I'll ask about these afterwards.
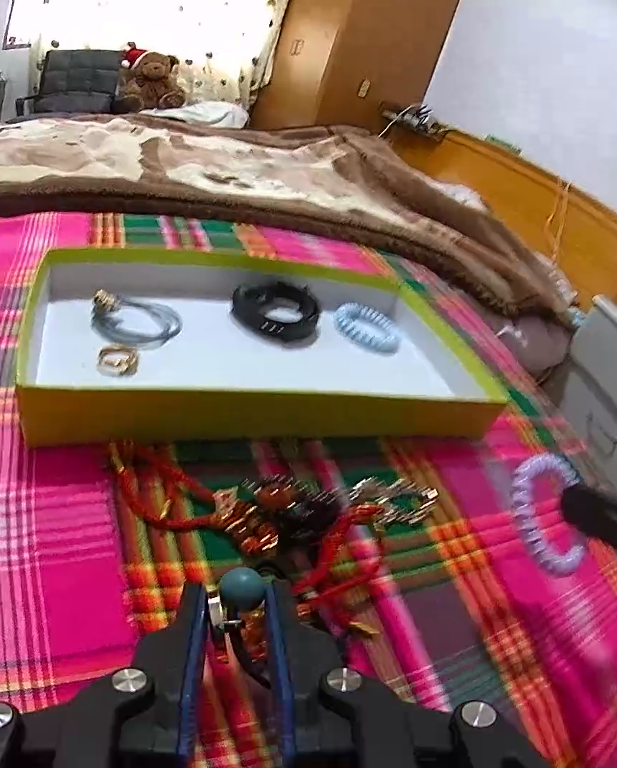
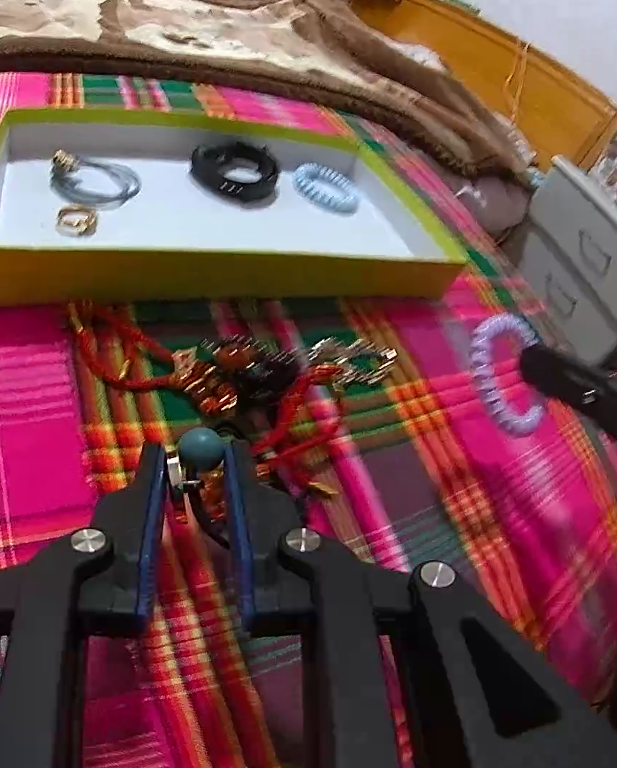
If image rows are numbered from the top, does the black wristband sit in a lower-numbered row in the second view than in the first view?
yes

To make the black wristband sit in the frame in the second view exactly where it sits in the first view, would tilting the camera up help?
yes

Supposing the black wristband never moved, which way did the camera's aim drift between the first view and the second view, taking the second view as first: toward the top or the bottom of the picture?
the top

